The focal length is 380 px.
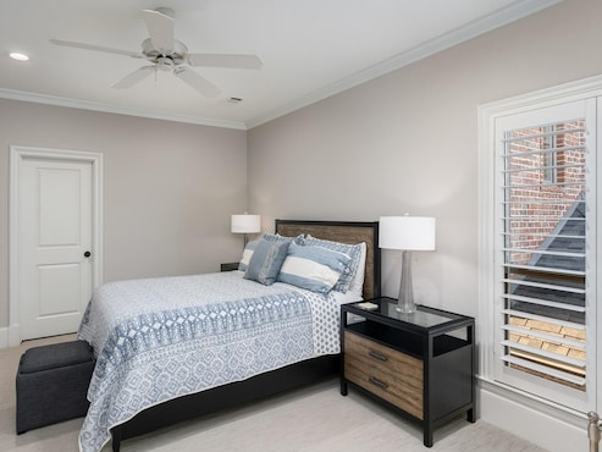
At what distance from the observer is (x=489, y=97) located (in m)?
2.63

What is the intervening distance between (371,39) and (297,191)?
201 centimetres

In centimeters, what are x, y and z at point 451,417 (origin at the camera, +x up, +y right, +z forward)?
(-121, 94, 253)

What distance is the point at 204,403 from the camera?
246 cm

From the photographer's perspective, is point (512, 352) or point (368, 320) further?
point (368, 320)

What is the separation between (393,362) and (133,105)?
3.95m

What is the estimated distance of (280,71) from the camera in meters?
3.44

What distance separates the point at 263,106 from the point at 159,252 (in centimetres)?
227

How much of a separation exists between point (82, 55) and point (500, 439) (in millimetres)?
4083

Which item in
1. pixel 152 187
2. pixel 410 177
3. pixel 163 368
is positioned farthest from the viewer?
pixel 152 187

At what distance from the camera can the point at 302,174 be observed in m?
4.41

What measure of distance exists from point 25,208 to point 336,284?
3514mm

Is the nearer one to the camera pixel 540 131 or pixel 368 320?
pixel 540 131

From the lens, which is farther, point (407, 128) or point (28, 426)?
point (407, 128)

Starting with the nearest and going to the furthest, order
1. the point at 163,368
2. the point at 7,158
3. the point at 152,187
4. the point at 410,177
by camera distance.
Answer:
the point at 163,368
the point at 410,177
the point at 7,158
the point at 152,187

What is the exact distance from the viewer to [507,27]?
2.52 meters

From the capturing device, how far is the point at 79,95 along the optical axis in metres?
3.96

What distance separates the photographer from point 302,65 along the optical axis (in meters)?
3.31

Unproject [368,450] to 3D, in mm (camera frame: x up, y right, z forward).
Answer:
(-1334, 392, 2358)

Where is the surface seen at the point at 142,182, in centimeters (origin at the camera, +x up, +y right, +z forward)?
(55, -202, 465)

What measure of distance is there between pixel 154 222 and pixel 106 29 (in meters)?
2.66

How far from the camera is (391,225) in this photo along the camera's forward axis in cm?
276

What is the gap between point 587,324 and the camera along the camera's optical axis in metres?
2.21
